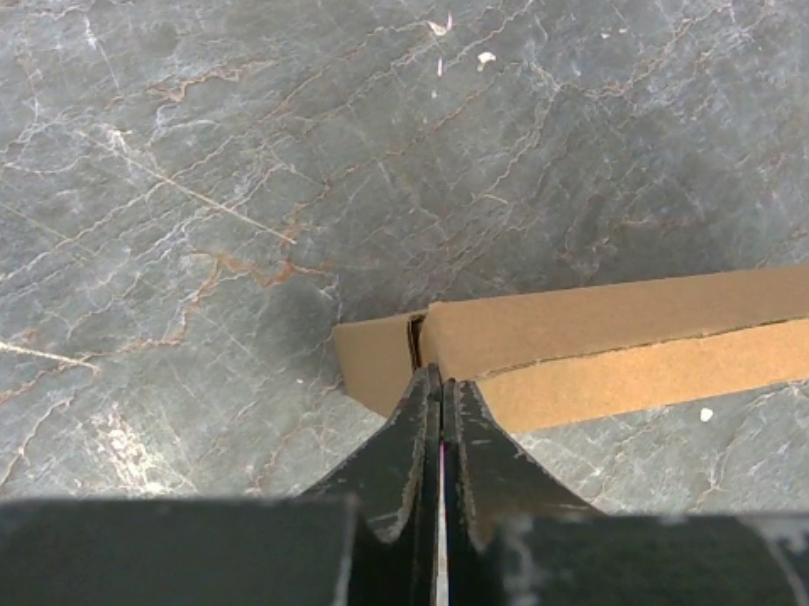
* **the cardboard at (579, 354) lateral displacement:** 3 cm to the right
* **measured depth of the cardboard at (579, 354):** 14 cm
